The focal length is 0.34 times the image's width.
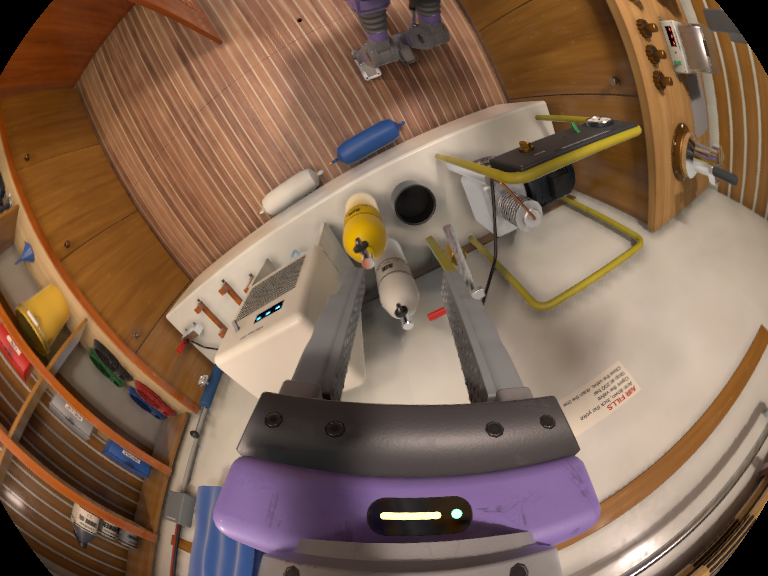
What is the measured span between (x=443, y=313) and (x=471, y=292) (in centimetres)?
7.1

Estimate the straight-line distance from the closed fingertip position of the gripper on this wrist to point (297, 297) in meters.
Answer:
0.417

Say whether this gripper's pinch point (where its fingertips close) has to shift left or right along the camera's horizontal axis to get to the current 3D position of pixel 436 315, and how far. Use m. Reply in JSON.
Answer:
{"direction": "right", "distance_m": 0.094}

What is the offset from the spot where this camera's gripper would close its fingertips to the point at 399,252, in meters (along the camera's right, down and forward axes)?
(0.041, -0.117, 0.729)

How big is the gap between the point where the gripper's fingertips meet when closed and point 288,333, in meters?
0.394

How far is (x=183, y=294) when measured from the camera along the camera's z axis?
119.1cm

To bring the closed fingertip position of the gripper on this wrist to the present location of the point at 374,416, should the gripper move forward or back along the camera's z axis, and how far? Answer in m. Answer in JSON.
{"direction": "back", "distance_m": 0.111}

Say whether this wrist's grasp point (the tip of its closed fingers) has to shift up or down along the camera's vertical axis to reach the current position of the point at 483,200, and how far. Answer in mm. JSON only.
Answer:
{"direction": "up", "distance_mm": 273}

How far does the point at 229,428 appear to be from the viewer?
0.867 meters

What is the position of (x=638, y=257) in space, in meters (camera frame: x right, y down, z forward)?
(0.795, -0.095, 0.550)

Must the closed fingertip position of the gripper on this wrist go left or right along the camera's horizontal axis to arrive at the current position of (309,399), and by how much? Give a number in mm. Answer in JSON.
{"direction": "left", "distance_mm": 31}

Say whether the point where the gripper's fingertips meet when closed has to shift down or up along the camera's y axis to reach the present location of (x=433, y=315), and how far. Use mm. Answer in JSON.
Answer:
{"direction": "down", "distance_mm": 60}

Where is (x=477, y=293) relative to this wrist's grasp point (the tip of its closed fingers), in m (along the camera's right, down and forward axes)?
(0.176, 0.016, 0.343)

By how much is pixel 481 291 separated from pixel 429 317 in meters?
0.119

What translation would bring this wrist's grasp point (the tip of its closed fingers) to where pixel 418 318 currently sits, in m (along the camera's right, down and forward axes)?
(0.103, 0.106, 0.706)

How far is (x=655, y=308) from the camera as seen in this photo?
42.4 cm

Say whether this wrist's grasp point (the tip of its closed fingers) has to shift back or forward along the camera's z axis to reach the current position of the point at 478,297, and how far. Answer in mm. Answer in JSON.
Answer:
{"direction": "forward", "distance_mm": 348}

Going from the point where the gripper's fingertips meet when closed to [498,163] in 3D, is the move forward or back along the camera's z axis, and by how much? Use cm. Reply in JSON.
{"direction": "forward", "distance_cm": 32.3}

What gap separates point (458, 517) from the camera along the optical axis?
3.3 cm
